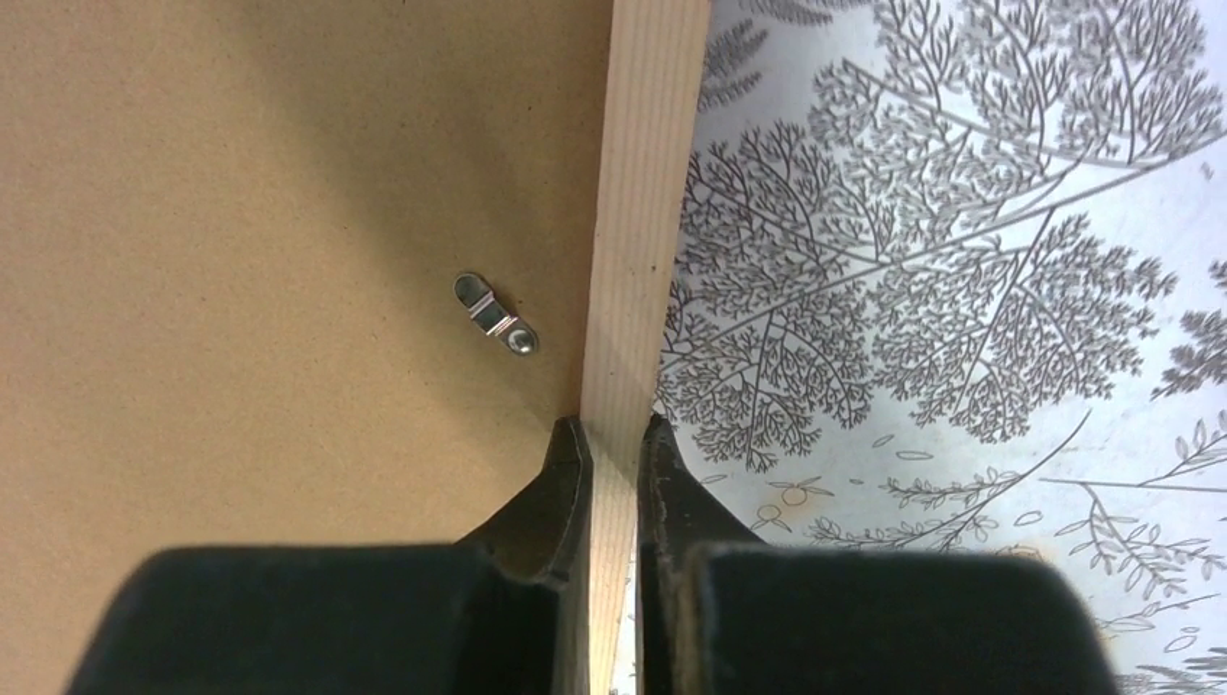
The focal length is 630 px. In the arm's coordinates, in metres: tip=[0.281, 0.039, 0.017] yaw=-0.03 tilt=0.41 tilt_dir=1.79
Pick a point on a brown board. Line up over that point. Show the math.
Brown board: at (278, 158)
Where the gripper would land: (616, 429)
Offset right in the picture ~ -0.073 m
Offset up in the picture ~ 0.062 m
Picture right, in the arm's axes = (cos(yaw), sin(yaw)) = (cos(-0.03), sin(-0.03)) = (1.000, -0.030)
Picture up, in the arm's axes = (-sin(yaw), cos(yaw)) = (0.030, 1.000)
Move = offset right * picture right + offset up * picture up = -0.073 * (1.000, -0.030) + 0.062 * (0.030, 1.000) = (-0.071, 0.064) m
New position = tip + move = (0.281, 0.039) + (-0.071, 0.064) = (0.210, 0.103) m
Length of the move = sqrt((-0.071)**2 + 0.064**2) = 0.096 m
Lined up before moving (within 0.02 m)? 0.096 >= 0.02, so no
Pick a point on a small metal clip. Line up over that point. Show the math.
Small metal clip: at (499, 325)
Where the gripper would land: (616, 429)
Offset right in the picture ~ -0.028 m
Offset up in the picture ~ 0.024 m
Picture right, in the arm's axes = (cos(yaw), sin(yaw)) = (cos(-0.03), sin(-0.03)) = (1.000, -0.030)
Picture up, in the arm's axes = (-sin(yaw), cos(yaw)) = (0.030, 1.000)
Move = offset right * picture right + offset up * picture up = -0.028 * (1.000, -0.030) + 0.024 * (0.030, 1.000) = (-0.027, 0.025) m
New position = tip + move = (0.281, 0.039) + (-0.027, 0.025) = (0.254, 0.064) m
Length of the move = sqrt((-0.027)**2 + 0.025**2) = 0.037 m
Lined up before moving (within 0.02 m)? 0.037 >= 0.02, so no
